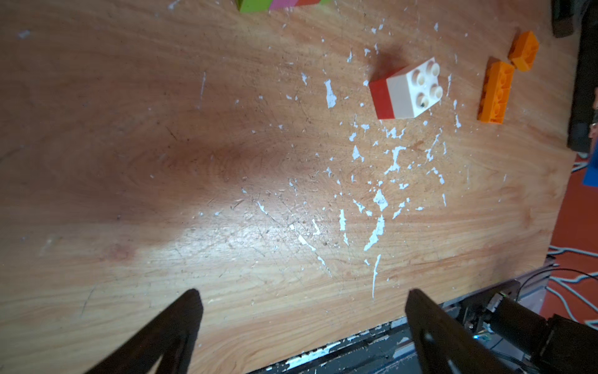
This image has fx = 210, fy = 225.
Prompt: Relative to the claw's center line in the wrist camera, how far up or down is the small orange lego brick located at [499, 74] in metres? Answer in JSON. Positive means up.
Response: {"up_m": 0.082}

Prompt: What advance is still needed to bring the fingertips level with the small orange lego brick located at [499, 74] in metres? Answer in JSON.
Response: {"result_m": 0.207}

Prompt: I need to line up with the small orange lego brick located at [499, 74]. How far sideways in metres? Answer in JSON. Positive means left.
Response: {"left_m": -0.229}

